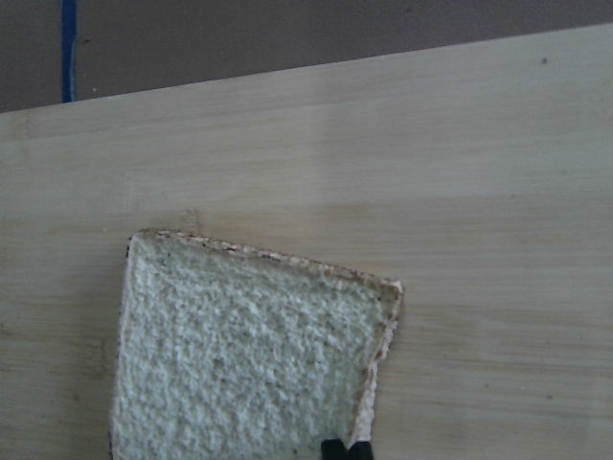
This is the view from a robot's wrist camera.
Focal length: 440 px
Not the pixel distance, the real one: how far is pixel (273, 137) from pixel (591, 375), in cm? About 14.2 cm.
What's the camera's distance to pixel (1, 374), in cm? It's about 22.0 cm away.
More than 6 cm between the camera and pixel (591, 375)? Yes.
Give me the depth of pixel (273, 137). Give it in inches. Its depth is about 7.1 in.
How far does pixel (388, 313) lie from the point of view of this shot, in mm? It's about 149 mm away.
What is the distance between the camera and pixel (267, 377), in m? About 0.154 m from the camera.
